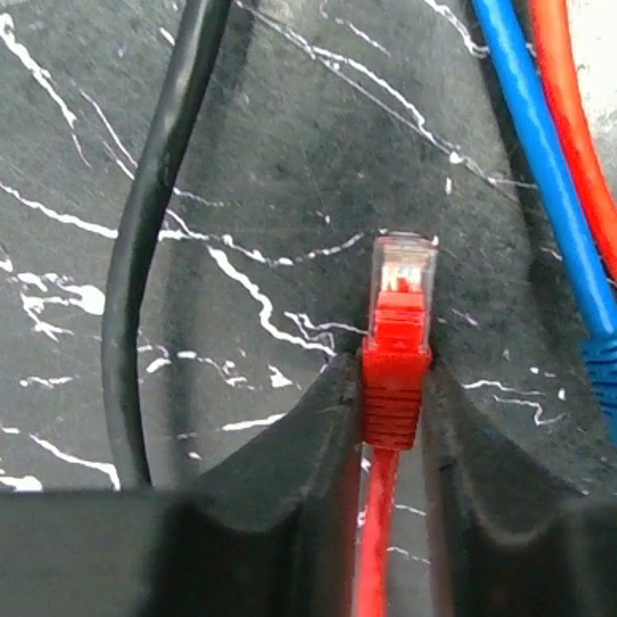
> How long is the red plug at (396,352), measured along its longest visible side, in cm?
4.3 centimetres
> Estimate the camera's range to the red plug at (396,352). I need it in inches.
5.2 inches
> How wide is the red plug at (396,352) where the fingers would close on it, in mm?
12 millimetres
